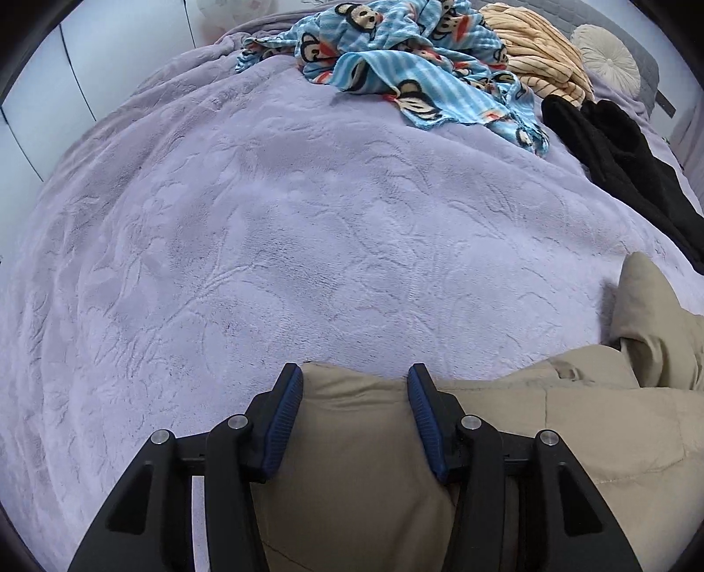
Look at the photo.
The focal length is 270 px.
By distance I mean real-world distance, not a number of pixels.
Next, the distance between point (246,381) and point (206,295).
around 5.4 cm

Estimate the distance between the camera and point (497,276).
around 13.2 cm

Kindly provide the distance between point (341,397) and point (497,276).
around 10.2 cm

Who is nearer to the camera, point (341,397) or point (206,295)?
point (341,397)

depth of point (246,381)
around 11.3 cm

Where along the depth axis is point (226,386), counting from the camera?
around 11.1 cm

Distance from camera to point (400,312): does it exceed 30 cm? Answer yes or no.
no

